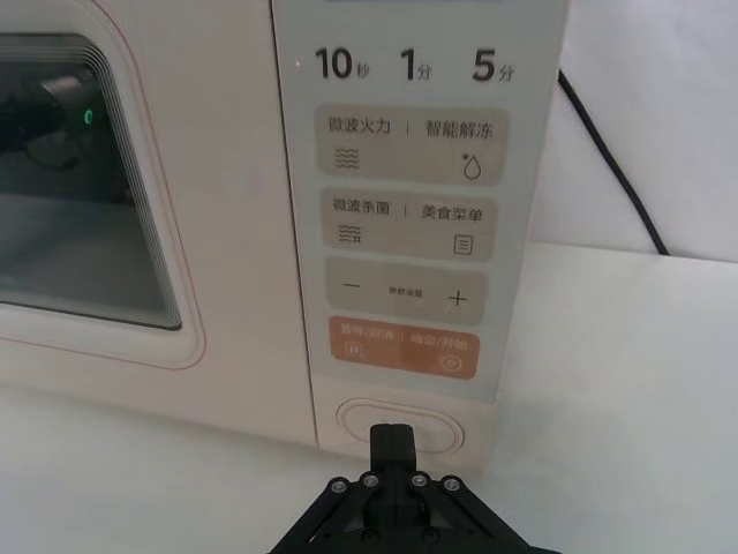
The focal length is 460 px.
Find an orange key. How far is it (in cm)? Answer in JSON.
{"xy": [403, 345], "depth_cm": 17.6}
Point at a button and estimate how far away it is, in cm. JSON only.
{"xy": [434, 433], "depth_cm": 19.8}
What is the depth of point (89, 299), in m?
0.219
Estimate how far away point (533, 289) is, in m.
0.380
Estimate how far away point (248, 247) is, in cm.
17.1
